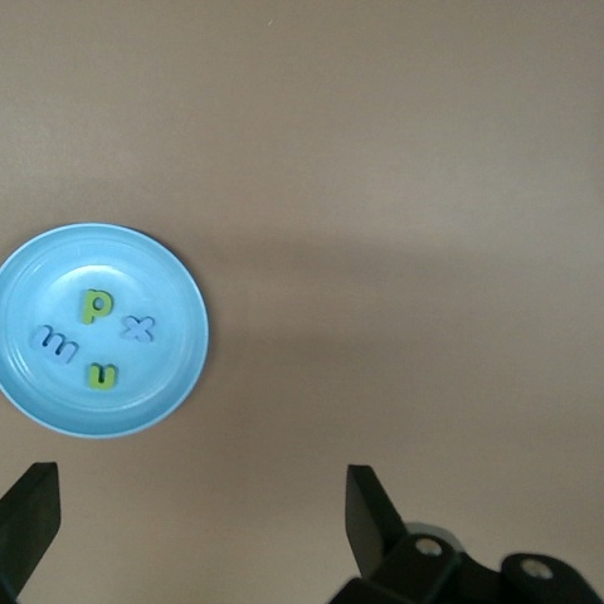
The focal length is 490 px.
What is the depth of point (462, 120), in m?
0.463
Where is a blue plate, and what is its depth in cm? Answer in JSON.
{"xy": [96, 330], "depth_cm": 45.8}
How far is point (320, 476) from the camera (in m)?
0.527
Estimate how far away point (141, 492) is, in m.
0.506
